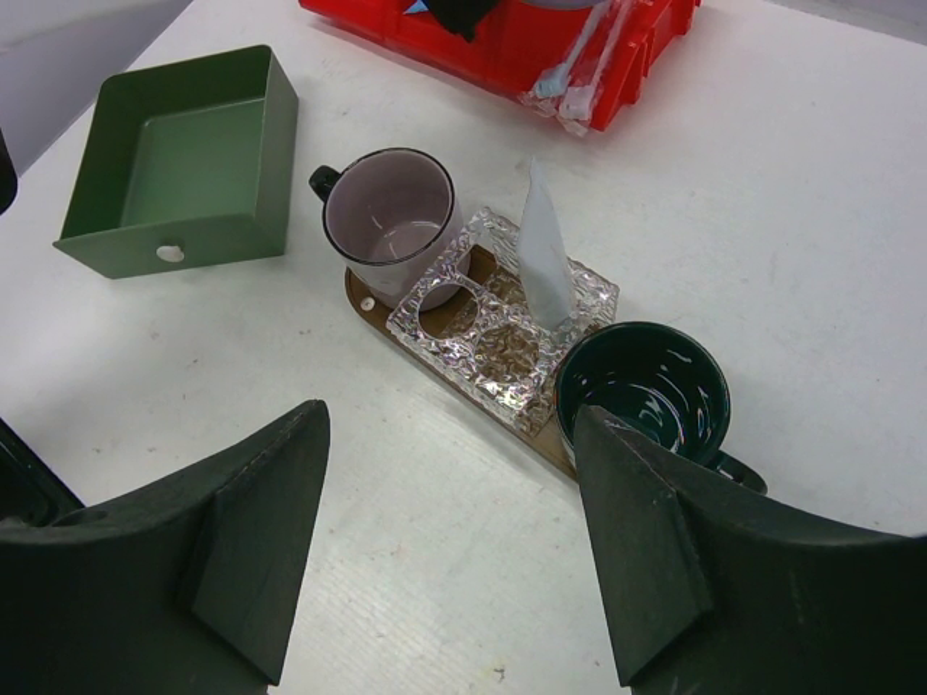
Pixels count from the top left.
I'm curious how wide the dark green box is. Answer in a sentence. Answer: It's about 7.8 inches across.
Test: the purple mug at pixel (391,213) width greater than 2 inches? Answer: yes
What is the true 3D distance from the brown oval tray at pixel (436,319) to the dark green mug at pixel (642,369)? Tell me briefly. Answer: Roughly 5.0 inches in a straight line.
